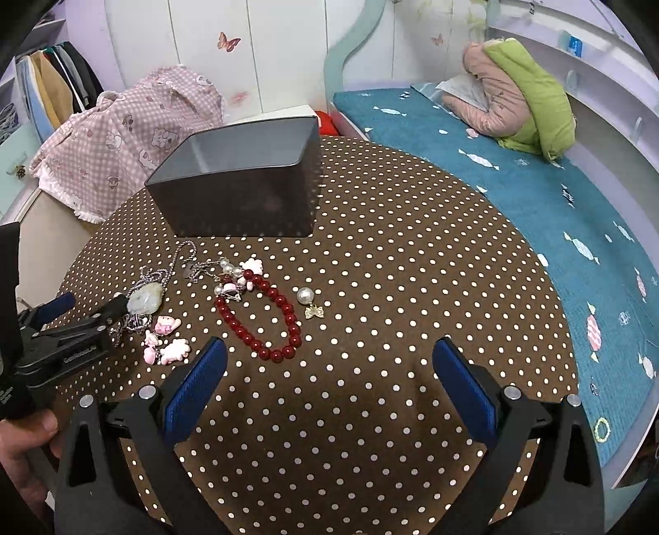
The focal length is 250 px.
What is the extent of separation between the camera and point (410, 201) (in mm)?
226

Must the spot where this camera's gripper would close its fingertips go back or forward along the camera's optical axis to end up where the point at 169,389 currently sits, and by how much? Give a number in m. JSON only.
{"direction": "back", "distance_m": 0.064}

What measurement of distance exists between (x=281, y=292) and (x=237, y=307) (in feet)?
0.11

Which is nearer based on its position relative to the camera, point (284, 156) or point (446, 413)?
point (446, 413)

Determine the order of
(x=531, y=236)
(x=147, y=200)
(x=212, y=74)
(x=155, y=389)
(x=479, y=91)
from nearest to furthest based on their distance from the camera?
(x=155, y=389)
(x=147, y=200)
(x=531, y=236)
(x=479, y=91)
(x=212, y=74)

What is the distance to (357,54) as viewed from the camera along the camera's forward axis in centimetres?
104.6

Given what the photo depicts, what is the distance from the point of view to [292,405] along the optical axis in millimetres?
132

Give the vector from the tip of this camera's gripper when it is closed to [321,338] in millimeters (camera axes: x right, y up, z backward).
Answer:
(-6, -8, -27)

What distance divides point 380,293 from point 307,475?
0.13m

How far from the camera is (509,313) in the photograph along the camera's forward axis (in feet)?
0.50

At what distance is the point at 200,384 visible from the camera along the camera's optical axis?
0.262 ft

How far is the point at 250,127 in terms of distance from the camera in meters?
0.21

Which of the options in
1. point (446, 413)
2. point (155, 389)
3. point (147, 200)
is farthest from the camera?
point (147, 200)

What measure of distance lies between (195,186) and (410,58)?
1638 mm

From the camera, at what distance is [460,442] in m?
0.11

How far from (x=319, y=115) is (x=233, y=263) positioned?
1.34 m

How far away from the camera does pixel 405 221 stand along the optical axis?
0.691ft

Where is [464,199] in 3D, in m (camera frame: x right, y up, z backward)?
(0.138, 0.069, -0.225)

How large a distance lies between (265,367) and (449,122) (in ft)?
4.23

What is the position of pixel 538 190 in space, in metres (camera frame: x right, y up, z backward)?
(0.777, 0.289, -0.672)

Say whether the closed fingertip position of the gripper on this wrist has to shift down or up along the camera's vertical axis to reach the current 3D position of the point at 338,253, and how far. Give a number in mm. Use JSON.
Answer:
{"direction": "up", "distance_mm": 48}

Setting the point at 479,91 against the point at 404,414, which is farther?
the point at 479,91

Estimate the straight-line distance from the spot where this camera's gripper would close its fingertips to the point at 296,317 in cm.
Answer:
4.2

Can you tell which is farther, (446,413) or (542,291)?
(542,291)

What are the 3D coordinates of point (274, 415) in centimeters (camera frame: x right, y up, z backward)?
(-3.2, -8.6, -12.9)

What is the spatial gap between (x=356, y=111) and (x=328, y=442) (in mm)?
1260

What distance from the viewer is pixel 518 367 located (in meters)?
0.13
